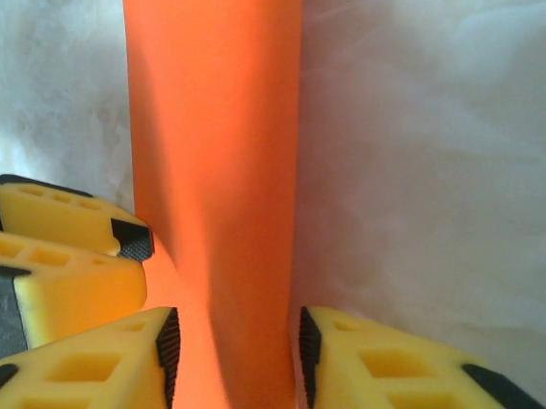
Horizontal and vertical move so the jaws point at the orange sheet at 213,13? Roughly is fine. 1 centimeter left and 7 centimeters up
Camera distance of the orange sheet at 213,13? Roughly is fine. 10 centimeters
